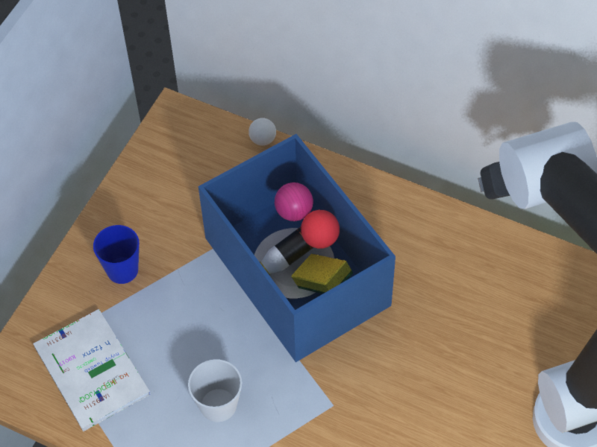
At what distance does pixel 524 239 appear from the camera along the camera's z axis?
2476mm

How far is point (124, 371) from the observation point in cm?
233.3

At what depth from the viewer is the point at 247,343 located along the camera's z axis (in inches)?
93.43

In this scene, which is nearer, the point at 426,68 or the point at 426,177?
the point at 426,68

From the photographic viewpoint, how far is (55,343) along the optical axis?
2363mm

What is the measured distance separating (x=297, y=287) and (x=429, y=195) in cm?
31.3

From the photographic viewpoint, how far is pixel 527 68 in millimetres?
2237

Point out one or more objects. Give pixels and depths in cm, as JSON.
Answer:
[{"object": "ball", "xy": [293, 201], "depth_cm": 234.1}]

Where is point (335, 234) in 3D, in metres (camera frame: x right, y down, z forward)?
(0.063, 0.018, 2.348)

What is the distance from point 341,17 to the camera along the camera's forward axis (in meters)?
2.350

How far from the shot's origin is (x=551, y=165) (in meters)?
1.950

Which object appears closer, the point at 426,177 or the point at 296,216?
the point at 296,216

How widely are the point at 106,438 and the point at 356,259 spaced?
53.4 centimetres

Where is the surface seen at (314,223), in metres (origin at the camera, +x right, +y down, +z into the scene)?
(0.027, 0.001, 2.337)

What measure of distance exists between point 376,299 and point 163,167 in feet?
1.650

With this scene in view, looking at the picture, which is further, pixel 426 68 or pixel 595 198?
pixel 426 68

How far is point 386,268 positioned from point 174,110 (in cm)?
60.4

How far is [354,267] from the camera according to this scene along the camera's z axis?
96.32 inches
